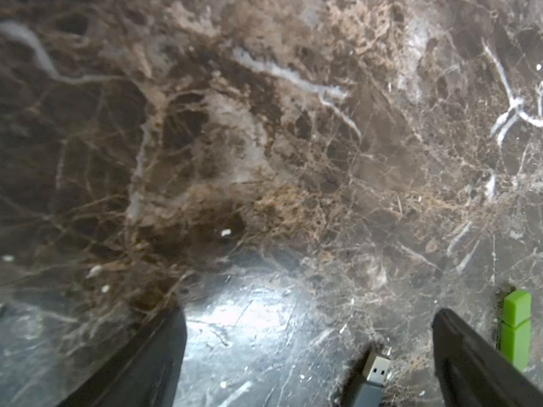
**to line up with the plug, should the gripper go left or right?**
Right

**are your jaws left of the green capped drive? Return a boolean.**
True

**Down or up in the image: which way moves the gripper toward the green capped drive?**
Down

**Can you tell me whether moving the gripper 1 in forward would leave its fingertips short of the green capped drive? Return a boolean.**
True

